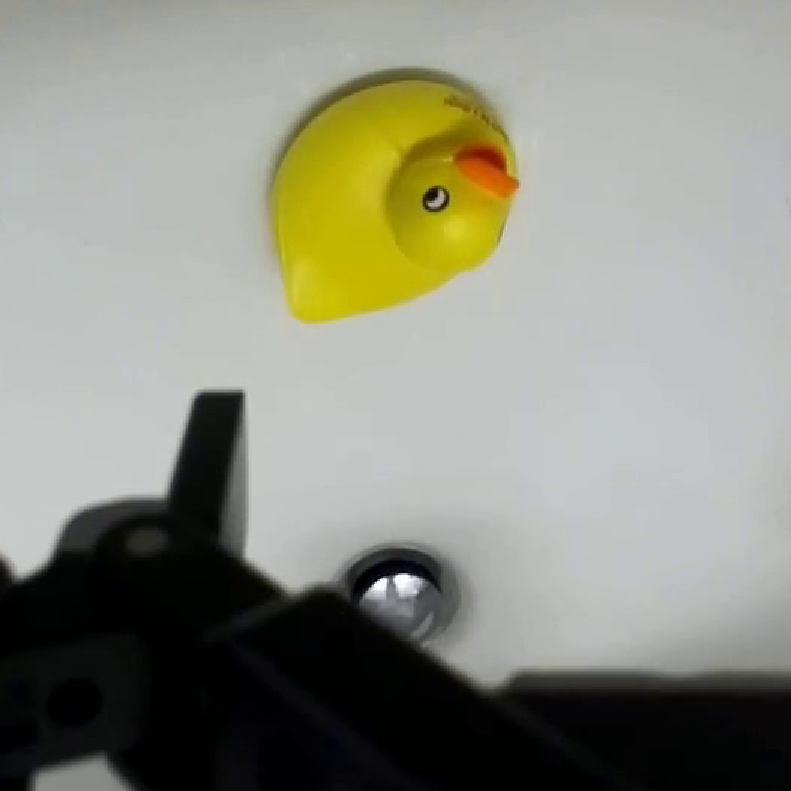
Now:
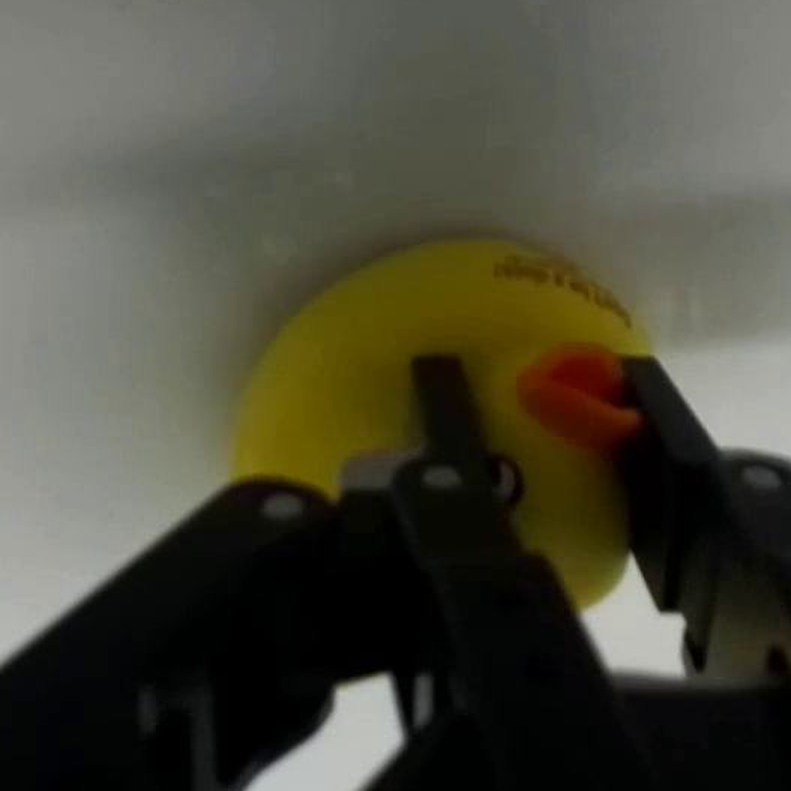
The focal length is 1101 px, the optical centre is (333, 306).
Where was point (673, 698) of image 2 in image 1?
on the gripper
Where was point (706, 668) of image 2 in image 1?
on the gripper
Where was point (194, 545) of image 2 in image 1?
on the gripper
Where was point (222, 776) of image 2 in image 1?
on the gripper
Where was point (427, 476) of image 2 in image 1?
on the gripper
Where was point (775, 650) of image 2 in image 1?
on the gripper
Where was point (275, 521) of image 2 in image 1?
on the gripper
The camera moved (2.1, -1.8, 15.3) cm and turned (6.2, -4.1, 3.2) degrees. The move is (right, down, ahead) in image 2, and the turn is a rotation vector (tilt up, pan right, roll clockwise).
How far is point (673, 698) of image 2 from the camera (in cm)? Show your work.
Same point in image 1: it moves with the camera, so can't triangulate
Depth by eye ≈ 9.5 cm
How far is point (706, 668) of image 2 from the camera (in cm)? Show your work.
Same point in image 1: it moves with the camera, so can't triangulate
Depth by eye ≈ 12.4 cm
